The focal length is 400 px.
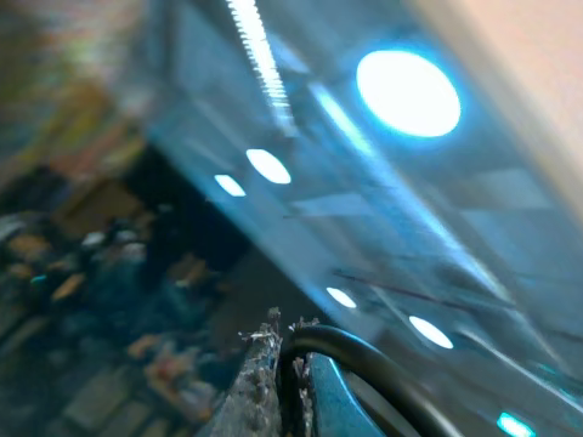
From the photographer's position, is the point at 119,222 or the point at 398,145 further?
the point at 119,222

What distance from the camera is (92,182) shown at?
230.1 cm

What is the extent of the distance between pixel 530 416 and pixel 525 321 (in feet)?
3.41

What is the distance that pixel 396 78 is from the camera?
1389 millimetres

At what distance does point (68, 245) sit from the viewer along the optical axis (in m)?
2.21

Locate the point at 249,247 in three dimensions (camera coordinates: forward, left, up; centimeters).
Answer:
(268.7, 28.6, -19.4)

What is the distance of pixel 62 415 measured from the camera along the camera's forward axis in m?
2.07

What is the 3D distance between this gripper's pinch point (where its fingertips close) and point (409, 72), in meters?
1.42

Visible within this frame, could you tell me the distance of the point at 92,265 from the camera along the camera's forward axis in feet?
7.39

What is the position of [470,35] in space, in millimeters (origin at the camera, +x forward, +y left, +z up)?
(948, -429, 438)

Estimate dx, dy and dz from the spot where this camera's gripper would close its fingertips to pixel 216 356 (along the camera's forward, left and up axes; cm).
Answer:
(239.7, 47.2, -84.2)

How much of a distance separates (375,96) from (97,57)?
1.62m

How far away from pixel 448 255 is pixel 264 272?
1.23 m

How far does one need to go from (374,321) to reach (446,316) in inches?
26.11

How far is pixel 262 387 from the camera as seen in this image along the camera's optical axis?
6.9cm

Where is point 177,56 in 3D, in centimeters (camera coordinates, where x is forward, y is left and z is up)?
(207.9, 60.8, 86.8)

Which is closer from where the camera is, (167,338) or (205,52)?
(205,52)

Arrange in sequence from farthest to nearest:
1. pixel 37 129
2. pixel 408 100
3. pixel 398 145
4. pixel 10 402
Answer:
1. pixel 37 129
2. pixel 10 402
3. pixel 398 145
4. pixel 408 100

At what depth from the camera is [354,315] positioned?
9.991 feet

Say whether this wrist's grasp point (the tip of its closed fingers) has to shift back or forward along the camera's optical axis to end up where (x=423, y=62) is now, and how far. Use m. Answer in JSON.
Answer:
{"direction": "forward", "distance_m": 1.194}

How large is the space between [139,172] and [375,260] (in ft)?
5.08

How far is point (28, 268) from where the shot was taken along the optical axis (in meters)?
2.11

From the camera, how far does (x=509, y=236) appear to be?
1.69 metres

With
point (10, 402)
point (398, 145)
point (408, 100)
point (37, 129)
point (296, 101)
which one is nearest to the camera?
point (408, 100)

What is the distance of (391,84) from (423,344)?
200.6 cm

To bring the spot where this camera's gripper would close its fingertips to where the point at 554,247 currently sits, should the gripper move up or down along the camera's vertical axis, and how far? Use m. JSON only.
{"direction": "down", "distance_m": 0.080}
